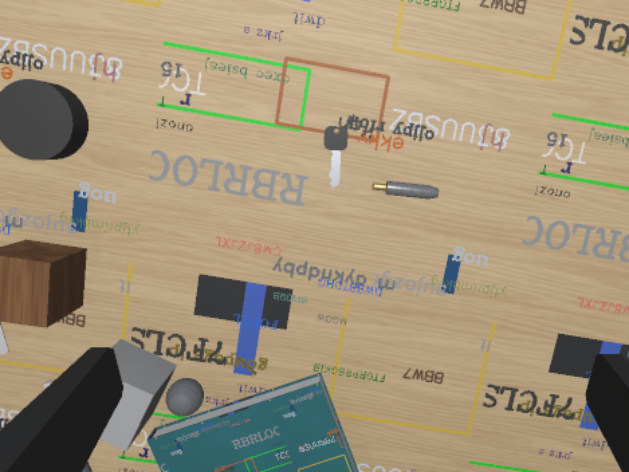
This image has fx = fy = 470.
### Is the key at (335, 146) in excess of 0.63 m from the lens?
no

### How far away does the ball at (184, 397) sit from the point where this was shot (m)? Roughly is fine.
approximately 0.38 m

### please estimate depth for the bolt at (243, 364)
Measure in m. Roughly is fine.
approximately 0.40 m

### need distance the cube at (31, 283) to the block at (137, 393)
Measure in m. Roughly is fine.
approximately 0.11 m

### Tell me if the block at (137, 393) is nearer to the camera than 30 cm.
no

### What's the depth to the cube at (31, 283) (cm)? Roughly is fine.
approximately 35 cm

